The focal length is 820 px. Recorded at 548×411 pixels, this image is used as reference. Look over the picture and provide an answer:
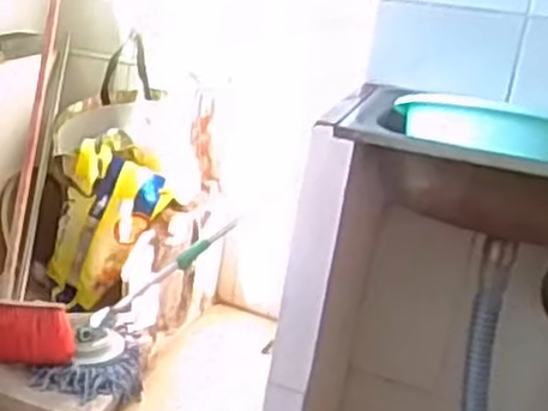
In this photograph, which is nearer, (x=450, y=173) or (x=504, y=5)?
(x=450, y=173)

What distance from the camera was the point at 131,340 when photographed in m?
1.86

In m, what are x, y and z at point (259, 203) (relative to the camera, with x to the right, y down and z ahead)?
(-0.046, -0.006, 2.202)

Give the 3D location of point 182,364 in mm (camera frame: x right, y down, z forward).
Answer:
(-219, 376, 1959)

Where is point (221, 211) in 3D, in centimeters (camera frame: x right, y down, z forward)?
(-14.3, 1.6, 216.7)

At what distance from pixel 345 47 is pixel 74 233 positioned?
2.619ft

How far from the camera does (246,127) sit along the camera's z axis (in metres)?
2.20

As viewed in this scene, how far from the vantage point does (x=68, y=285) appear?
6.386ft

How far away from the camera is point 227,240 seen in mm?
2242

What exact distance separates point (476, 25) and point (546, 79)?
0.413ft

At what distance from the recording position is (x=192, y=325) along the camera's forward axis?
6.810ft

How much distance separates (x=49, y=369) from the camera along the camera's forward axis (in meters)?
1.65

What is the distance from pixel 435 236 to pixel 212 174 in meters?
0.90

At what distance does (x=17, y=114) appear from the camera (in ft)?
6.29

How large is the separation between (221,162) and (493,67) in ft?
3.28

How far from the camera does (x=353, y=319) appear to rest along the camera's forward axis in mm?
1491

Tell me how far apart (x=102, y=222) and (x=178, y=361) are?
0.38 meters

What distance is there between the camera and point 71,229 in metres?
1.93

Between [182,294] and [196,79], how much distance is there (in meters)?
0.55
